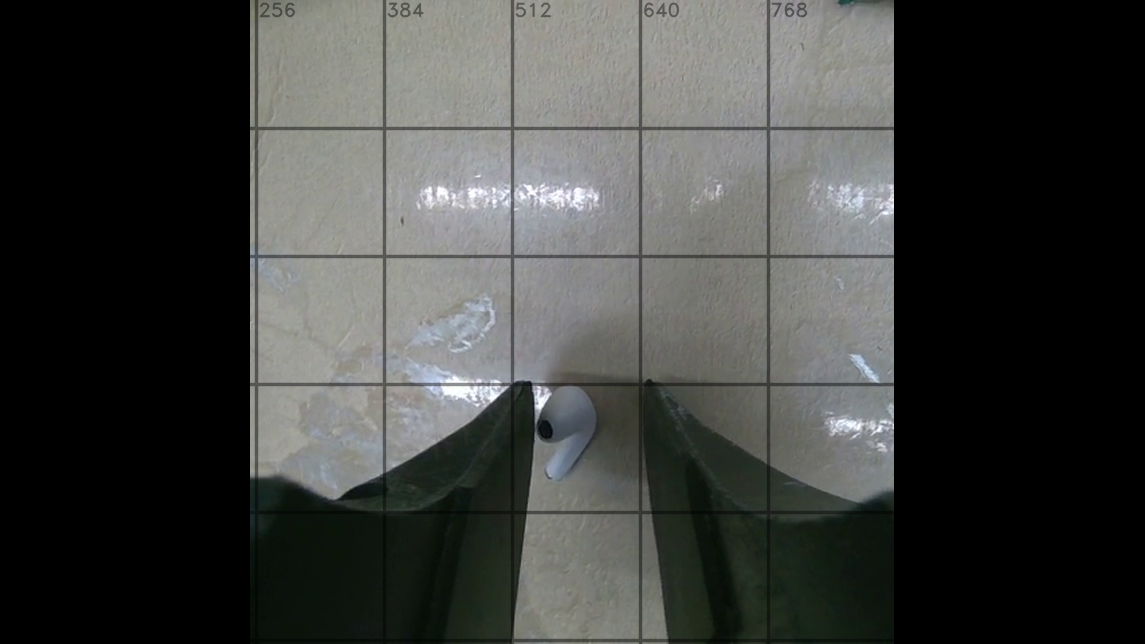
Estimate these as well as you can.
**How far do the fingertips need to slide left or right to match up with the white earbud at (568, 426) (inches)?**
Left by 0.2 in.

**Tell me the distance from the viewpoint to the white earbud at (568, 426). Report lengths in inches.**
5.9 in.

